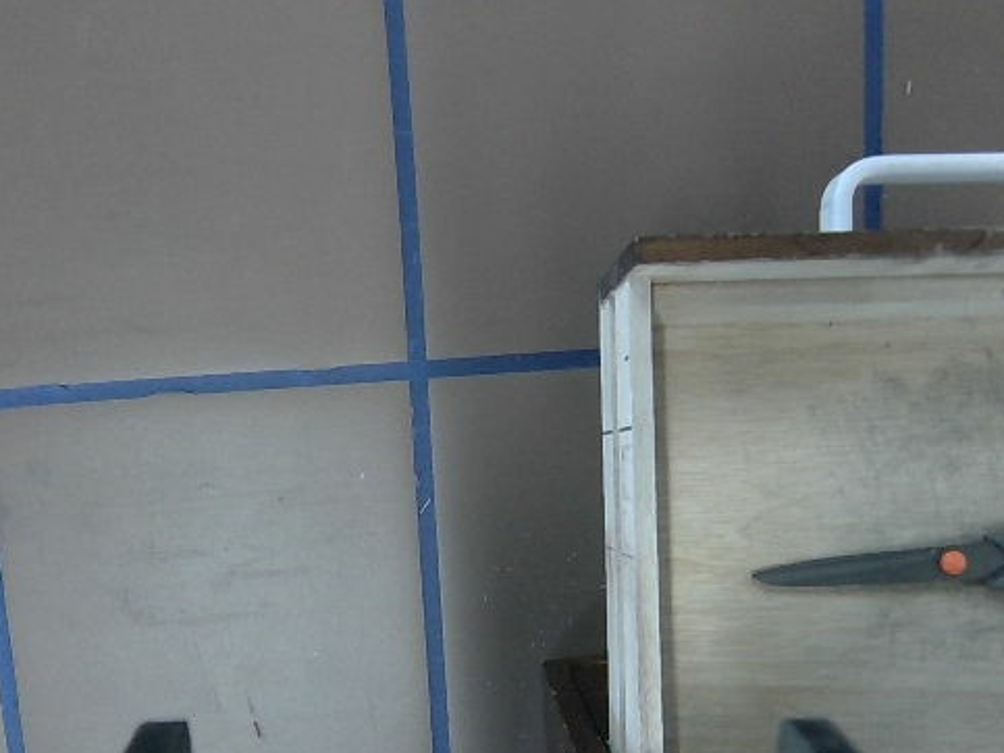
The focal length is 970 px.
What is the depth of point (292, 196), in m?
0.504
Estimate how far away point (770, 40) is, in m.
0.491
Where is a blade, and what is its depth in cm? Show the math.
Position in the image: (911, 564)
Edge pixels: (758, 580), (936, 563)
Size in the image = sqrt((936 - 758)**2 + (580 - 563)**2) = 179 px
Actual size ~ 7.3 cm
Depth = focal length * actual size / size in the image = 970 * 7.3 / 179 = 39.6 cm
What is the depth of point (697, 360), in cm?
40.6
